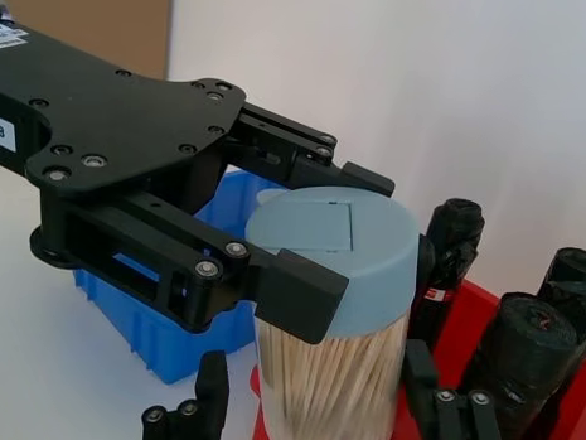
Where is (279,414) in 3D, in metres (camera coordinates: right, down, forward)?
(-0.004, 0.057, 0.146)

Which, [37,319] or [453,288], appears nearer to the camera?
[453,288]

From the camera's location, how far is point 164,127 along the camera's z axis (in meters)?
0.142

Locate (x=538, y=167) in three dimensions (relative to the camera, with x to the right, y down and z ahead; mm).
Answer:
(239, -52, 474)

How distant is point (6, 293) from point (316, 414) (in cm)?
38.3

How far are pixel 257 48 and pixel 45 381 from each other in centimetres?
51.8

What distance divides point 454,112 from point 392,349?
43.9 centimetres

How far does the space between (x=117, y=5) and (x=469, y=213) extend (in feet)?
2.141

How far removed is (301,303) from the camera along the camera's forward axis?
114 millimetres

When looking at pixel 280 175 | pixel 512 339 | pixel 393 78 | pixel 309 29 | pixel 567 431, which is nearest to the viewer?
pixel 280 175

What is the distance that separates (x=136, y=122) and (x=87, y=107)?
14mm

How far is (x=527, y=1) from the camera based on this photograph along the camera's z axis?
0.448m

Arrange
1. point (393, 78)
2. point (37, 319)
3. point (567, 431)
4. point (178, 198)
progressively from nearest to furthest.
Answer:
point (178, 198), point (567, 431), point (37, 319), point (393, 78)

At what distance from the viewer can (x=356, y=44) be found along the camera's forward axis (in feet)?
1.941

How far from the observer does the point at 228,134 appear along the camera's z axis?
0.164 meters

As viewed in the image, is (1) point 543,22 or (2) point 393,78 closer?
(1) point 543,22

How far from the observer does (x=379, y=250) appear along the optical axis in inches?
4.88

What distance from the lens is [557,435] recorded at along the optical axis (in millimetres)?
356

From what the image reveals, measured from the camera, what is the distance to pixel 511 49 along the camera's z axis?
1.535ft

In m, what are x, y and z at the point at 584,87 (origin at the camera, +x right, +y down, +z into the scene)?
(0.260, -0.118, 0.431)

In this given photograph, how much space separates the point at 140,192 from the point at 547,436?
0.363 metres

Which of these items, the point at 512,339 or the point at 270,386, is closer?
the point at 270,386

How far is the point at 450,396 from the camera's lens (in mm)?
141
